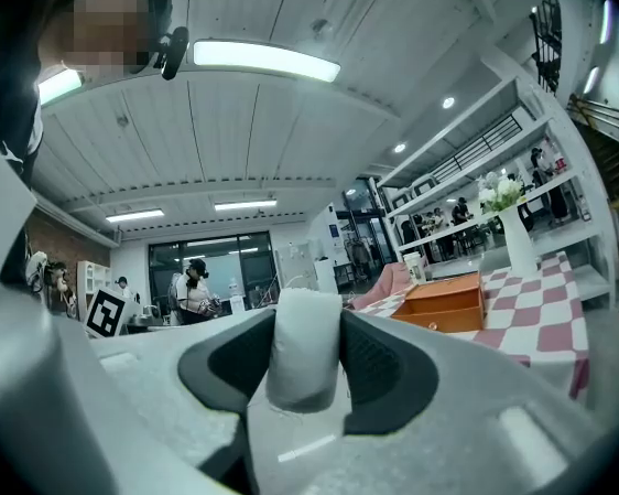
[request] How far back from the lens is point (299, 207) (centimetres)?
[reply] 482 cm
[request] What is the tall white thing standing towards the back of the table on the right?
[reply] It's a white vase with flowers in it.
[request] From the camera, how far is point (350, 144) (centimetres)?
[reply] 254 cm
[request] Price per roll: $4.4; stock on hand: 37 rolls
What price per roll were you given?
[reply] The price per roll is $4.4.
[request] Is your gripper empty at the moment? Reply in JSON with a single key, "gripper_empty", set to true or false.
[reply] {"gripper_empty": false}
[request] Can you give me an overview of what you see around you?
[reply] I'm in a bright, open indoor space with a white ceiling, strip lights, shelving and several people in the background. My gripper is holding a white object in front of me. To the right is a table with a checkered cloth, and a black-and-white square marker stands on the left.
[request] Find which of the box located at (445, 298) and point (210, 175) lies farther from the camera.
[reply] point (210, 175)
